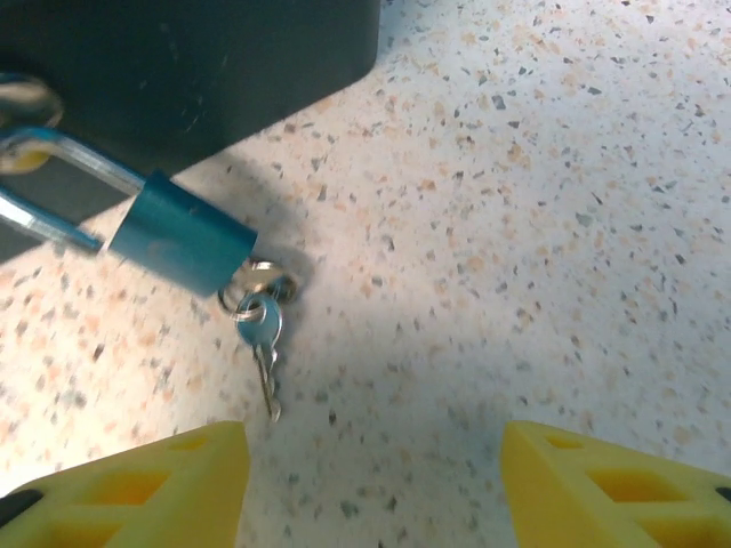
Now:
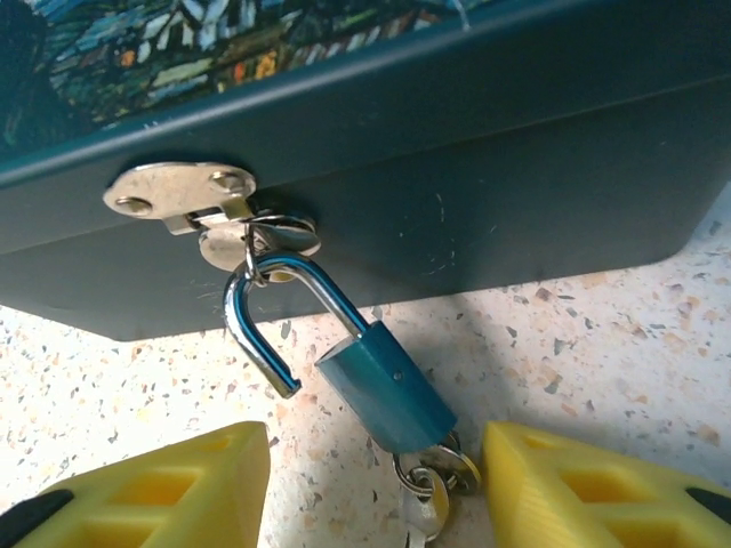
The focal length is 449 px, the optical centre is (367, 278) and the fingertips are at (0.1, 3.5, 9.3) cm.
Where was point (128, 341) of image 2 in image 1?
out of view
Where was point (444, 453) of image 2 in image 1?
[261, 273]
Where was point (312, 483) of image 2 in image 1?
[156, 364]
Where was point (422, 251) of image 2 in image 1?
[169, 105]
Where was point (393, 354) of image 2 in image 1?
[181, 194]
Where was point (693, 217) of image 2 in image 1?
[372, 31]
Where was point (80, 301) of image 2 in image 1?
out of view
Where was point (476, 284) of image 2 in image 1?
[233, 136]
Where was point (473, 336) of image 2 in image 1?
[246, 181]
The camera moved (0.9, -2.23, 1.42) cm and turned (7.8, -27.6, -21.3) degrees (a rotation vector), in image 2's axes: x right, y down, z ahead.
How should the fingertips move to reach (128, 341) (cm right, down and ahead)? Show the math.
Match in image 1: out of view, so can't triangulate
Estimated depth ~ 14.0 cm
Right of the camera = (x - centre x) * depth / focal length = (128 - 367) * 14.0 / 449 = -7.5 cm
Down from the camera = (y - centre y) * depth / focal length = (341 - 278) * 14.0 / 449 = 2.0 cm
From the fingertips = (right, down, depth) - fingertips = (-7.5, 2.0, 14.0) - (0.1, 3.5, 9.3) = (-7.6, -1.5, 4.7) cm
Would the fingertips close on that exact spot? no
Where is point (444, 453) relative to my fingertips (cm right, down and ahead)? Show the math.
Match in image 1: (261, 273)
Lens distortion: small
Corrected for the turn = (261, 273) rotated by (-7.8, 27.6, 21.3) degrees = (474, 336)
Disparity in y = 336 - 453 = -117 px
Pixels from centre = 336 - 278 = 58 px
Depth = (focal length * move down - pixels from centre * move ahead) / disparity = (449 * (-2.23) - 58 * 1.42) / (-117) = (-1001.27 - 82.36) / (-117) = -1083.63 / (-117) = 9.3 cm
Right of the camera = (x - centre x) * depth / focal length = (444 - 367) * 9.3 / 449 = 1.6 cm
Down from the camera = (y - centre y) * depth / focal length = (453 - 278) * 9.3 / 449 = 3.6 cm
From the fingertips = (right, down, depth) - fingertips = (1.6, 3.6, 9.3) - (0.1, 3.5, 9.3) = (1.5, 0.1, 0.0) cm
Would the fingertips close on that exact spot? yes
